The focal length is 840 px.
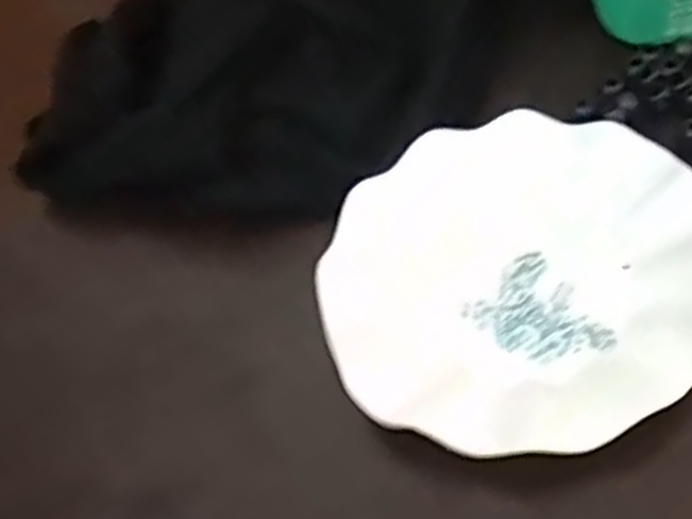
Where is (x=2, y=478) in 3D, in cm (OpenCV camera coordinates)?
(-14.6, 9.9, 40.8)

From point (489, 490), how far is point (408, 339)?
78 millimetres

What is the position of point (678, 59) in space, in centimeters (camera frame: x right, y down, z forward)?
(18.8, -11.3, 45.7)

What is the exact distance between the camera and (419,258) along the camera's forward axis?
410mm

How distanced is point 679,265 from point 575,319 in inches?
2.19

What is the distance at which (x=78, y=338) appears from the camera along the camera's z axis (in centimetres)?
44.8

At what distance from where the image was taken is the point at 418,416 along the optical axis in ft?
1.166

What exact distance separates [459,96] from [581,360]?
15.8 cm

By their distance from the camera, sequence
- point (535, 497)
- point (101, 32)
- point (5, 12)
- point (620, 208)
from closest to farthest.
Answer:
point (535, 497) < point (620, 208) < point (101, 32) < point (5, 12)

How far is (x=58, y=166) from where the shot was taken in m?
0.487

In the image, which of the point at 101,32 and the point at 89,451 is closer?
the point at 89,451

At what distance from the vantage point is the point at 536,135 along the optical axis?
1.411 feet

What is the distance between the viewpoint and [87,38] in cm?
49.3

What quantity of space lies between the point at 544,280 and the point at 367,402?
4.17 inches

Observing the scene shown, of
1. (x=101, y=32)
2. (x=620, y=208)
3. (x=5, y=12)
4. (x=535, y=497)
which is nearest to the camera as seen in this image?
(x=535, y=497)

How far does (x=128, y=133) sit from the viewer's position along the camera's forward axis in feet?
1.555

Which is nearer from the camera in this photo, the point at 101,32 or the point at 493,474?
the point at 493,474

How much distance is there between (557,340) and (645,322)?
0.042 meters

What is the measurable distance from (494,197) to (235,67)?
151 millimetres

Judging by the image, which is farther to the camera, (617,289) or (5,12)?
(5,12)

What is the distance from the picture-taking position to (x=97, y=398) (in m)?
0.422

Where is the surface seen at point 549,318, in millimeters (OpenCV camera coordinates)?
(96, 27, 385)

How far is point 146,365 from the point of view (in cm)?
42.7
